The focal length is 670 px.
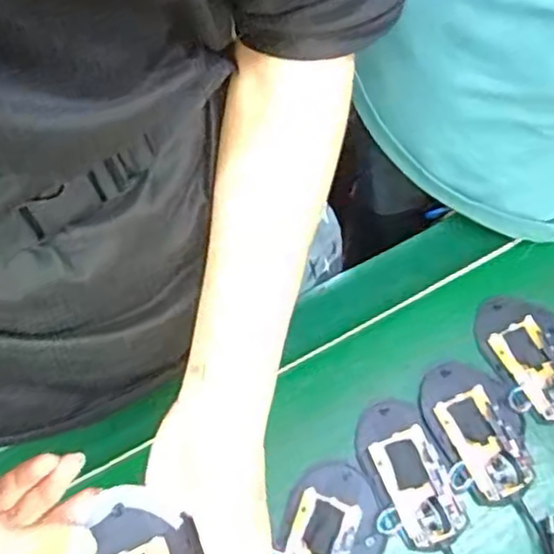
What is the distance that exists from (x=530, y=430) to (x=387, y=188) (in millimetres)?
247

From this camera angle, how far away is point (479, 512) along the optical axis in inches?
19.94

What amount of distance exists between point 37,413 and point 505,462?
1.078ft

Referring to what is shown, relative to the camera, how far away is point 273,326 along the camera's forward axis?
37.6 cm

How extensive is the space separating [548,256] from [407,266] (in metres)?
0.129

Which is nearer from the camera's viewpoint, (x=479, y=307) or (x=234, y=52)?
(x=234, y=52)

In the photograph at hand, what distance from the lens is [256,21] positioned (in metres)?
0.342

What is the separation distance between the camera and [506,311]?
578 mm

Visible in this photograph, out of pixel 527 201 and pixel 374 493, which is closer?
pixel 374 493

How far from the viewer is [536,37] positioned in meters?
0.432

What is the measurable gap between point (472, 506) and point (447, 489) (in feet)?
0.080

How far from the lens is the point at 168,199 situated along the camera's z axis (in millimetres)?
368

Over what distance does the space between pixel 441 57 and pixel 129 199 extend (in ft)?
0.879

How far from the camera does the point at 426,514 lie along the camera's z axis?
49.4cm

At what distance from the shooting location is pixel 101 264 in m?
0.348

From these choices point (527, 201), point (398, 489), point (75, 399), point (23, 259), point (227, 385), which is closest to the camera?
point (23, 259)

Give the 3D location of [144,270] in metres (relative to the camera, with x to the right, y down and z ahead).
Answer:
(-0.073, -0.004, 0.370)

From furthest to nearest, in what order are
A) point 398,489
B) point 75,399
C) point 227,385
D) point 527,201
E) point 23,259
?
point 527,201
point 398,489
point 75,399
point 227,385
point 23,259

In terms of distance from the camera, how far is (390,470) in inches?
20.20

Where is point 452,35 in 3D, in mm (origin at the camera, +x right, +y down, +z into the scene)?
(124, -171, 470)

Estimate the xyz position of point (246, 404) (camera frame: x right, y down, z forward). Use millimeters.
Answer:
(-17, 69, 371)

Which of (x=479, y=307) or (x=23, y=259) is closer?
(x=23, y=259)

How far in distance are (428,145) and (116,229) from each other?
0.952 ft
